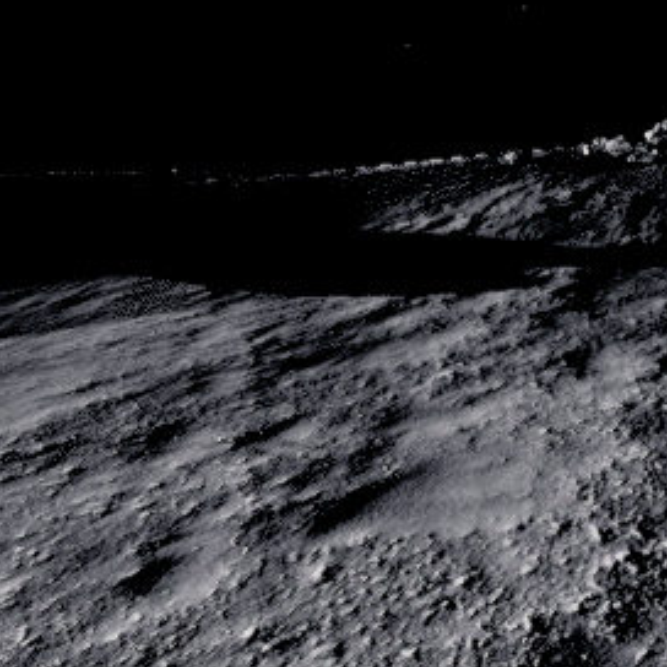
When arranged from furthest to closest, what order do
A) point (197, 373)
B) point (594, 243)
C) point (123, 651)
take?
point (594, 243) → point (197, 373) → point (123, 651)

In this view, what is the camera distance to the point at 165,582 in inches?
205

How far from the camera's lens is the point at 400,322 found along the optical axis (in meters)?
10.9

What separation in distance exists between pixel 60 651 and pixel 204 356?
6030mm

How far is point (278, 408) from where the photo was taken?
8.24 m

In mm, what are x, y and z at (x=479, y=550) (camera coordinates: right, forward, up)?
(887, 4806, -1232)

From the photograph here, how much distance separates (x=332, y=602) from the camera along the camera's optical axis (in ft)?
15.1

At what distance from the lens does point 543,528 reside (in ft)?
16.1

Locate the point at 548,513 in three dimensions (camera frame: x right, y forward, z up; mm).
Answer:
(1378, 5071, -1118)

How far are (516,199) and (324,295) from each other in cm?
626

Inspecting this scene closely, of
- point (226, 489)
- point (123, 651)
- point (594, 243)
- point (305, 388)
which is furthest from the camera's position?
point (594, 243)

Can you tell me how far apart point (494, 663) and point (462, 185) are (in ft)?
57.1

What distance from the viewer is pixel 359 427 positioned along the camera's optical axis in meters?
7.31

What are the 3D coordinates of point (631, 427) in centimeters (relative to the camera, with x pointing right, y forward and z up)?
(240, 620, -76)

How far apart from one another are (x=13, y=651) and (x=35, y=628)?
0.18 metres

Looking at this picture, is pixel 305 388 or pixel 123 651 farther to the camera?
pixel 305 388

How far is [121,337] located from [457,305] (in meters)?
4.84

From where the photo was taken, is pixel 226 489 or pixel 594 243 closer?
pixel 226 489

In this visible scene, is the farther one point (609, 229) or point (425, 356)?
point (609, 229)

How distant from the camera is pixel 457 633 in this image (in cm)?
408

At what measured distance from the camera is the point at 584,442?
608 cm

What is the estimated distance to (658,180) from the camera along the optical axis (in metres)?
17.1

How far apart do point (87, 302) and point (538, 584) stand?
11.8 m
